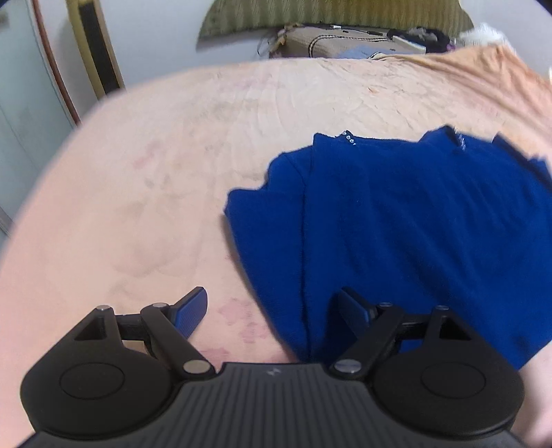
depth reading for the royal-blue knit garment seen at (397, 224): 7.2 inches
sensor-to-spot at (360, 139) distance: 10.8 inches
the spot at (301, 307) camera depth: 6.1 inches
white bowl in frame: No
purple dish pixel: No purple dish in this image
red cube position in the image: Red cube not visible
